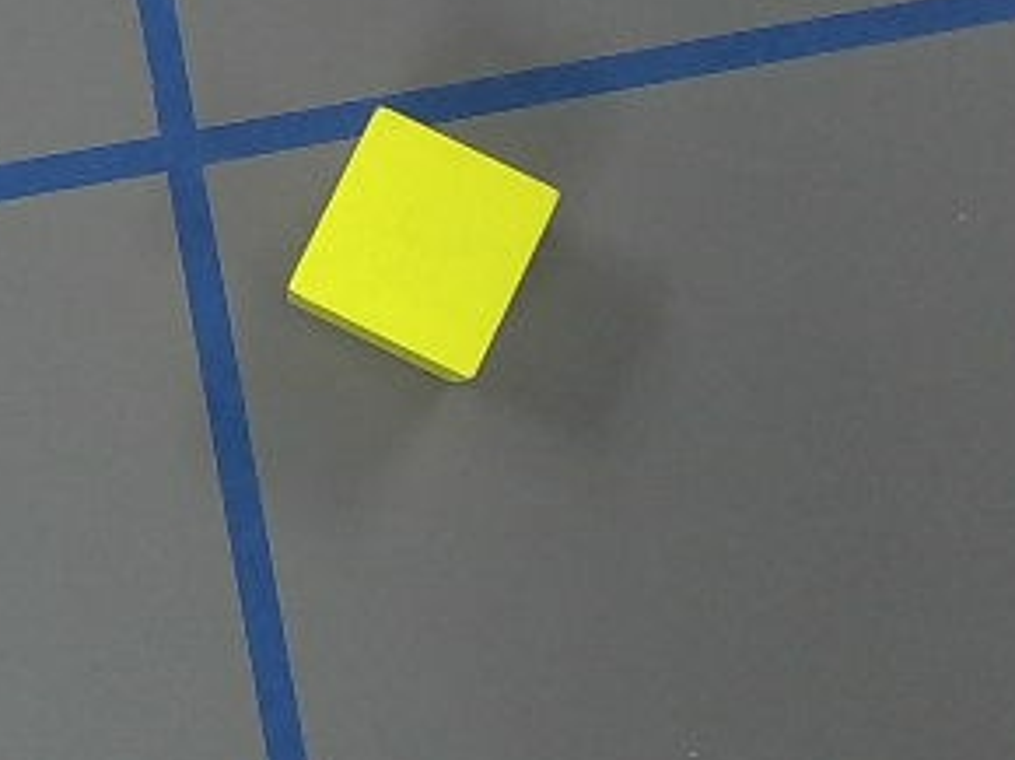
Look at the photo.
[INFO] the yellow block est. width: 50 millimetres.
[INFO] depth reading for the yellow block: 398 millimetres.
